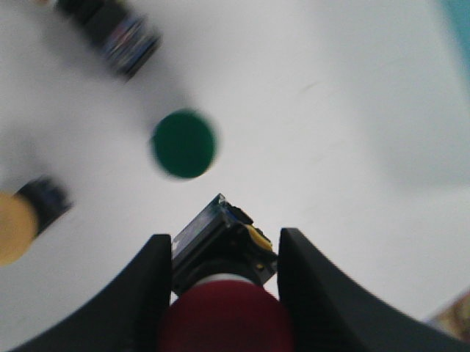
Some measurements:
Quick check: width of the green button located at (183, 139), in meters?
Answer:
Around 0.035 meters, I'd say.
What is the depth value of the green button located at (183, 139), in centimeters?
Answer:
Roughly 20.5 centimeters.
